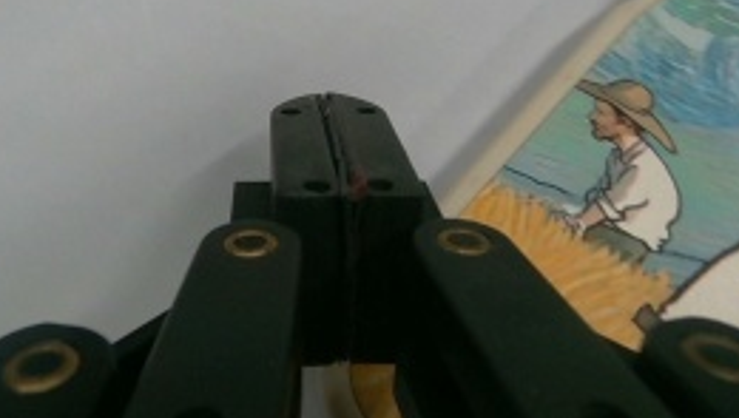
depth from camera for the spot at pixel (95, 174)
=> Roughly 109 mm.
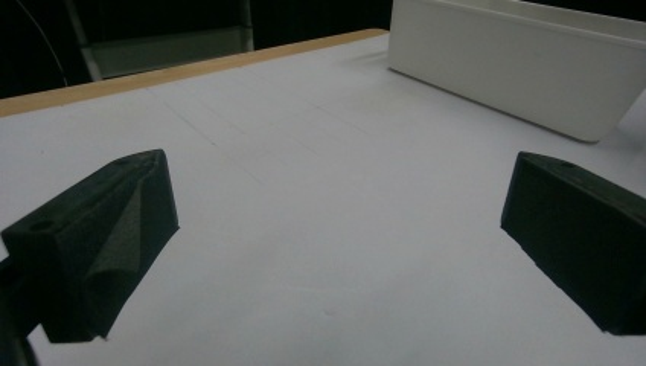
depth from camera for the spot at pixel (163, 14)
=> Roughly 1580 mm.
